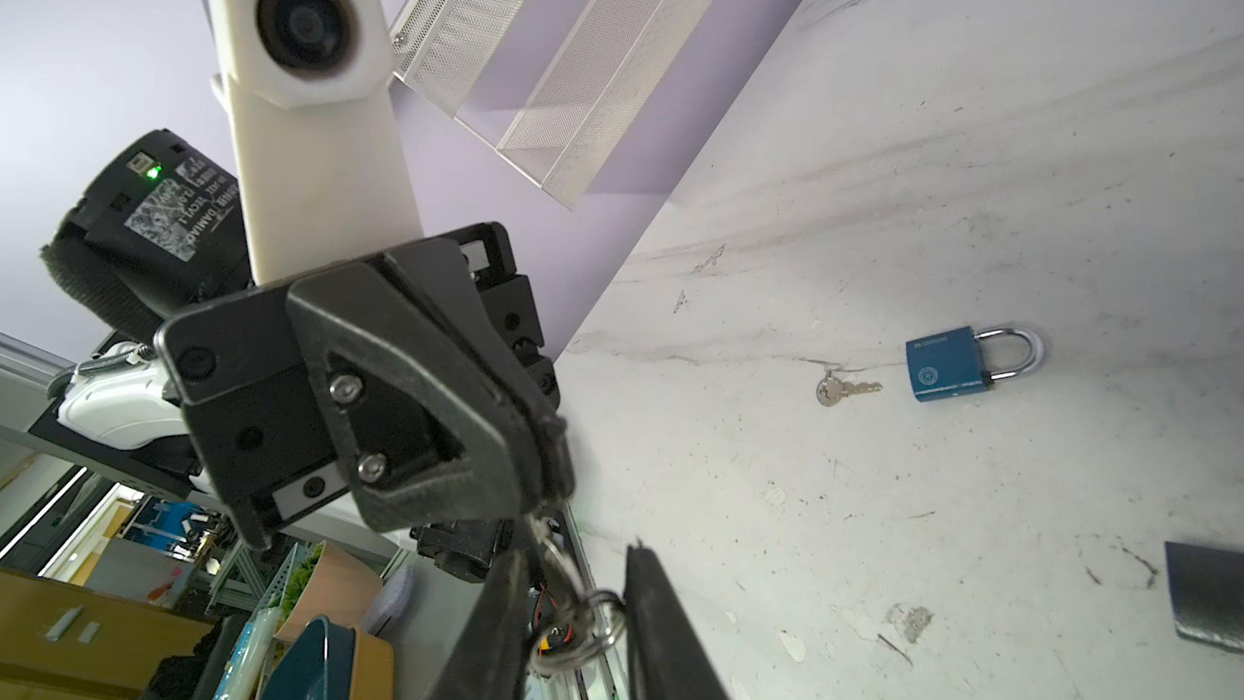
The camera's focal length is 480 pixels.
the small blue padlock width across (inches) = 1.4
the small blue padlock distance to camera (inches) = 11.1
